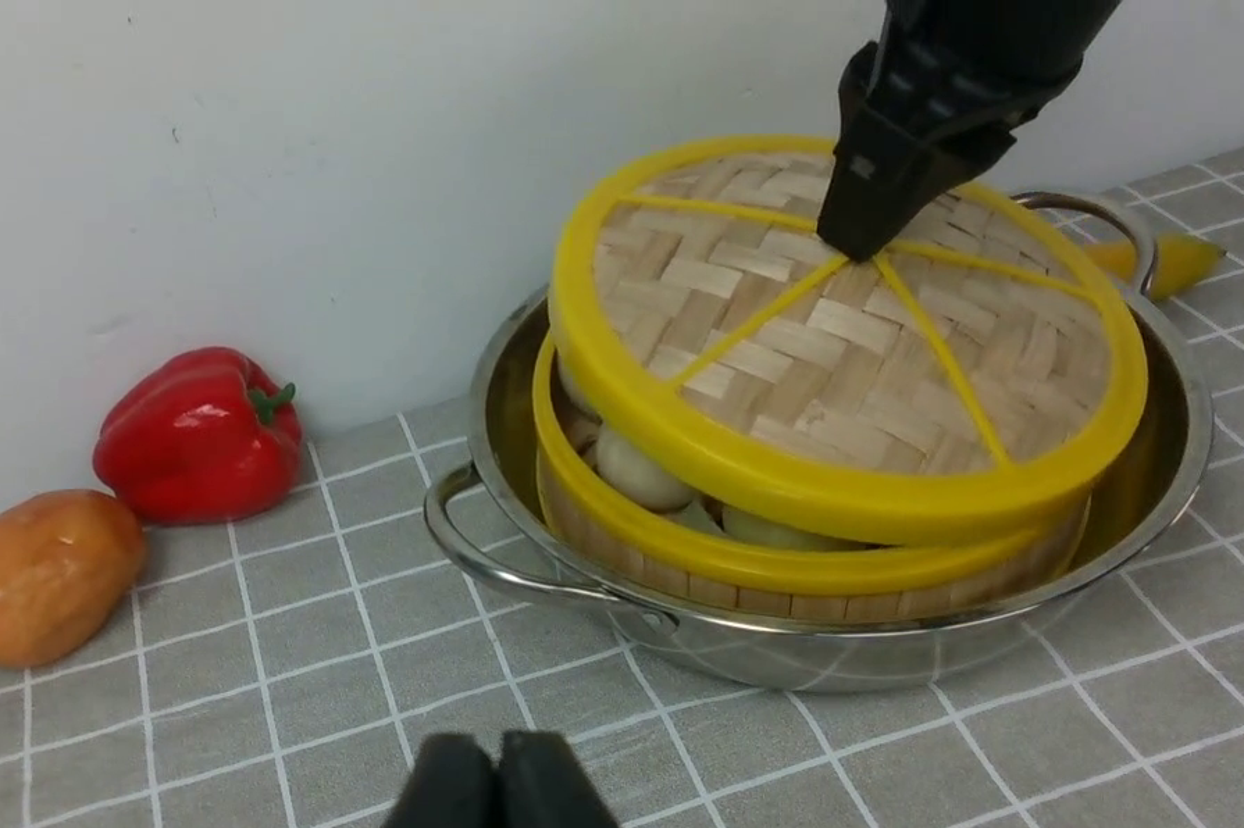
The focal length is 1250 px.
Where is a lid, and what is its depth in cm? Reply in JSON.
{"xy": [897, 398], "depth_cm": 43.1}
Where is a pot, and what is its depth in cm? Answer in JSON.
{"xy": [767, 650], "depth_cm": 42.1}
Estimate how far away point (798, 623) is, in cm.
40.9
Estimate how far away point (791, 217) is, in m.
0.485
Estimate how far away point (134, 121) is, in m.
0.508
